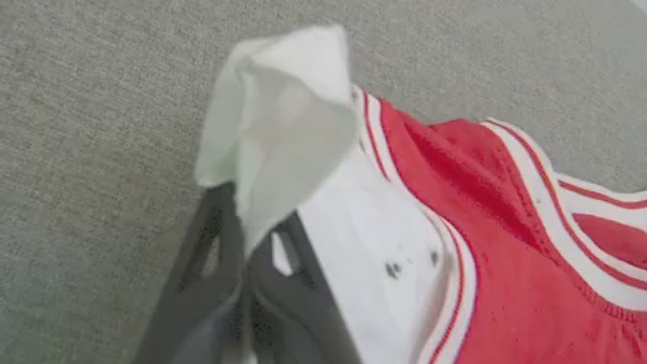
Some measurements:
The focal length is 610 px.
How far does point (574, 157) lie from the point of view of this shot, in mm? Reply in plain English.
The camera is 295mm from point (574, 157).
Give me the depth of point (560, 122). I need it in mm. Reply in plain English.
It's about 300mm away.
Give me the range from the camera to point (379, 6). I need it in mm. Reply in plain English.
Point (379, 6) sits about 248mm away.
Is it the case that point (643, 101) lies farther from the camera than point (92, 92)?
yes
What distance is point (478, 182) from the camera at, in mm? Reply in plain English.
Roughly 227mm from the viewpoint.
